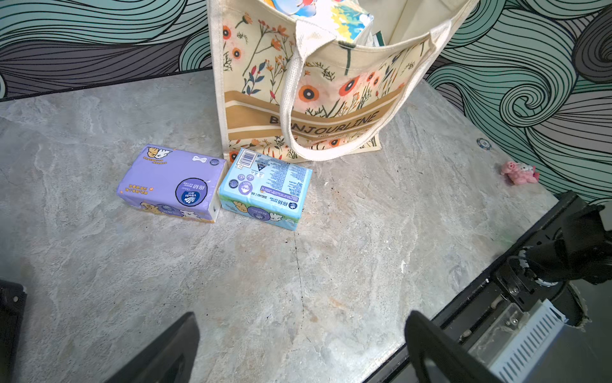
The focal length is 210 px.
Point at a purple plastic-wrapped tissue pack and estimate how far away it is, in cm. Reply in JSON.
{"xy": [171, 182], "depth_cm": 33.6}
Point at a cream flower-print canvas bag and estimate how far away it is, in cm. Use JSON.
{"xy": [311, 92], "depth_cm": 29.0}
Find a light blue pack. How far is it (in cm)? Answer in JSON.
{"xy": [264, 185], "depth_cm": 35.6}
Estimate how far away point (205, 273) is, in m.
0.334
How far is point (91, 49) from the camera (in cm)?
46.5
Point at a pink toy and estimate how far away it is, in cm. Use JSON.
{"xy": [521, 173], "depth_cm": 51.8}
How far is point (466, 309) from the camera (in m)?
0.367
